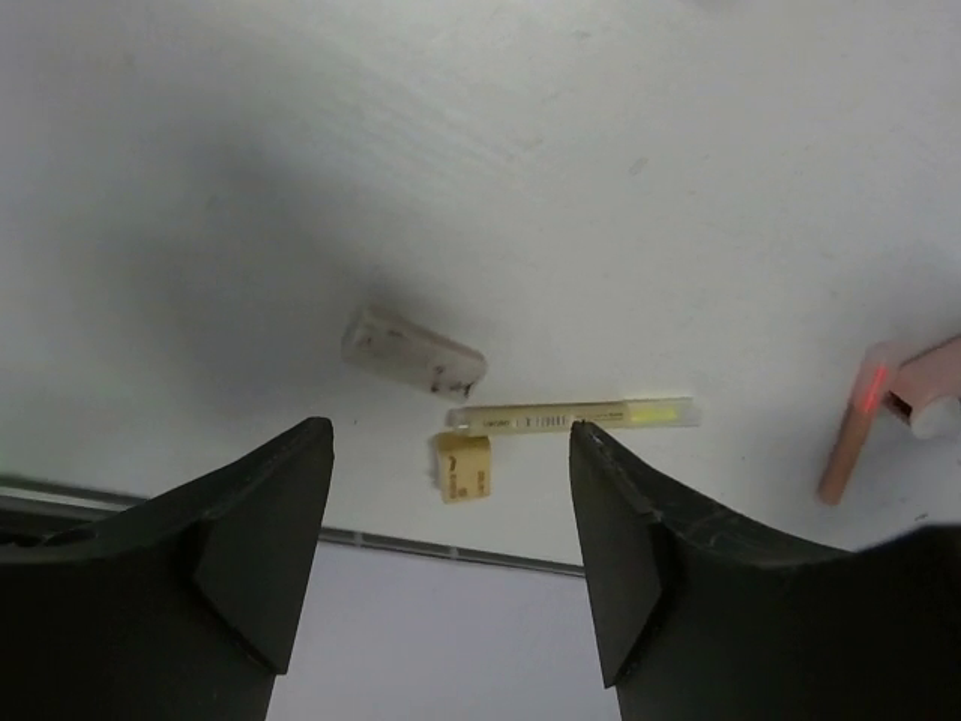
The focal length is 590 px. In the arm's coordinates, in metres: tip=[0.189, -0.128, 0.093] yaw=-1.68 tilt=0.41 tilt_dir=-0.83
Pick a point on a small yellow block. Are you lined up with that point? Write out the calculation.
Small yellow block: pixel (464, 467)
Going straight down, the gripper lands at: (394, 292)
Error right in the picture ~ 0.023 m
Error up in the picture ~ -0.084 m
Picture right, in the arm's axes = (cos(yaw), sin(yaw)) = (cos(-1.68), sin(-1.68)) = (-0.109, -0.994)
Picture up, in the arm's axes = (-sin(yaw), cos(yaw)) = (0.994, -0.109)
Move = error right * picture right + error up * picture up = 0.023 * (-0.109, -0.994) + (-0.084) * (0.994, -0.109) = (-0.086, -0.014) m
Goal = tip + move = (0.189, -0.128) + (-0.086, -0.014) = (0.103, -0.142) m
Distance to move = sqrt((-0.086)**2 + (-0.014)**2) = 0.087 m
Lined up (within 0.02 m)? 0.087 >= 0.02, so no
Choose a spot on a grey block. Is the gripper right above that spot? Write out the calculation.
Grey block: pixel (413, 350)
Going straight down, the gripper lands at: (394, 292)
Error right in the picture ~ 0.004 m
Error up in the picture ~ -0.021 m
Picture right, in the arm's axes = (cos(yaw), sin(yaw)) = (cos(-1.68), sin(-1.68)) = (-0.109, -0.994)
Picture up, in the arm's axes = (-sin(yaw), cos(yaw)) = (0.994, -0.109)
Move = error right * picture right + error up * picture up = 0.004 * (-0.109, -0.994) + (-0.021) * (0.994, -0.109) = (-0.021, -0.002) m
Goal = tip + move = (0.189, -0.128) + (-0.021, -0.002) = (0.168, -0.130) m
Distance to move = sqrt((-0.021)**2 + (-0.002)**2) = 0.021 m
Lined up (within 0.02 m)? 0.021 >= 0.02, so no
